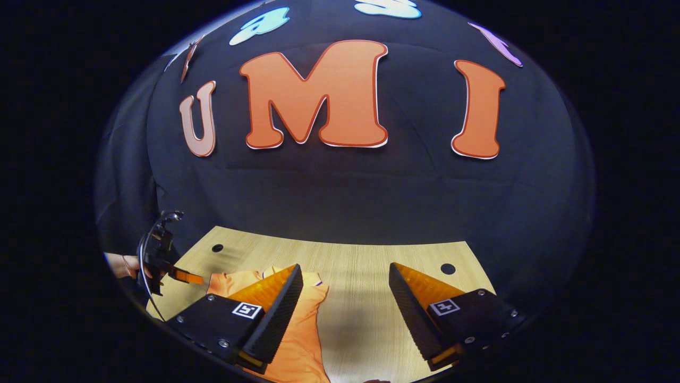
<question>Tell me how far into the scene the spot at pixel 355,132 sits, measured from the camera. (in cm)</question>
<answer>35 cm</answer>
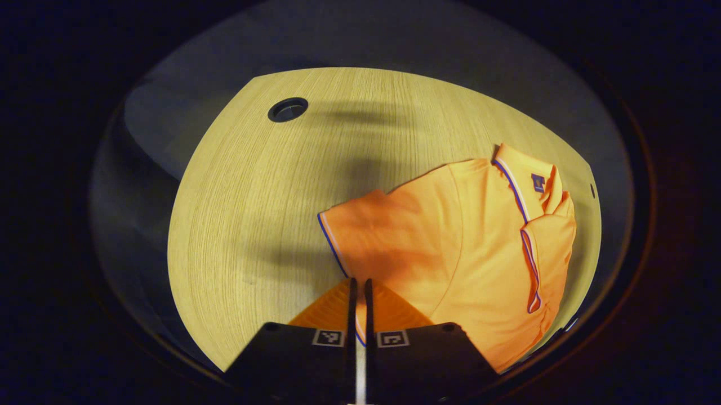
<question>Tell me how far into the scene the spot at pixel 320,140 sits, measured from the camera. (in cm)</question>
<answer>19 cm</answer>
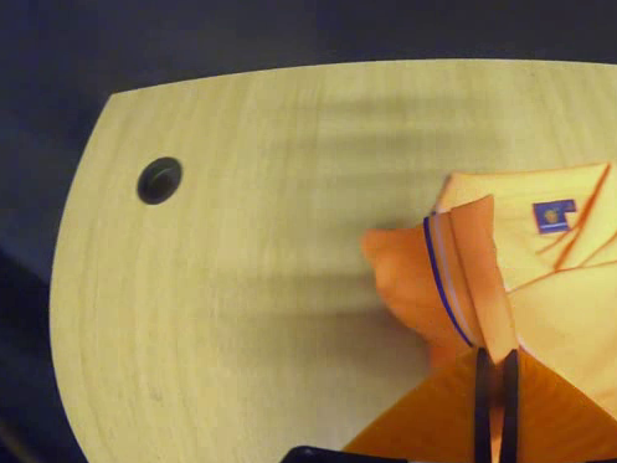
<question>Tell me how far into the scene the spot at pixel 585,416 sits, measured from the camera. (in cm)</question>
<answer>8 cm</answer>
